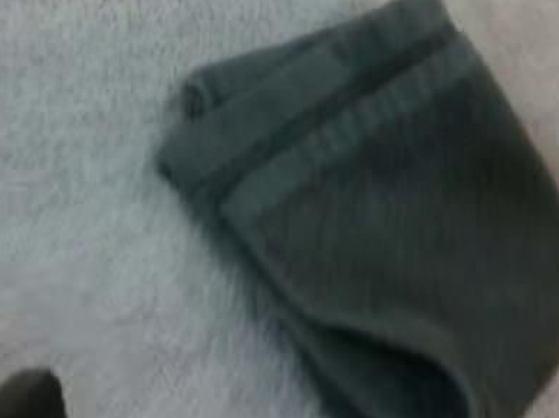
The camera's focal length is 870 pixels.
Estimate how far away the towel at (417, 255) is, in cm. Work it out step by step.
Physical size ≈ 15.7 cm
Edge pixels: (275, 46), (523, 411)
Size in the image = √((523 − 275)² + (411 − 46)²) = 441 px
Depth = focal length × physical size / size in the image = 870 × 15.7 / 441 = 31.0 cm
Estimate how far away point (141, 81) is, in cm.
26.3
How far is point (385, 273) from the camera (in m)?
0.295
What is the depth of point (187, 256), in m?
0.257
